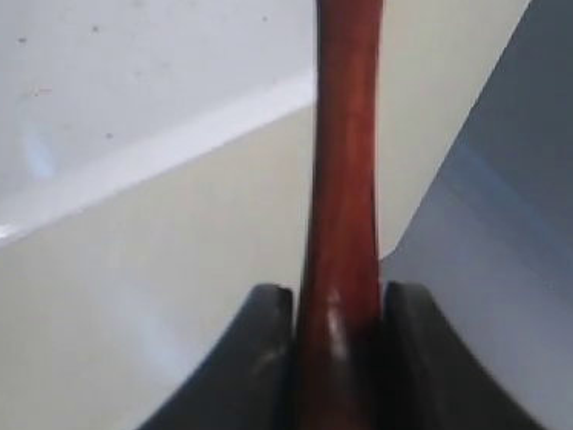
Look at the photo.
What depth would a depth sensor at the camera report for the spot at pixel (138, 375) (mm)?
584mm
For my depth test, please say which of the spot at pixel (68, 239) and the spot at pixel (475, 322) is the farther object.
the spot at pixel (475, 322)
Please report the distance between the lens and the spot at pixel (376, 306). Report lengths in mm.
107mm
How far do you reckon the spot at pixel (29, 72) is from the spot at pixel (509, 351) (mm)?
900mm
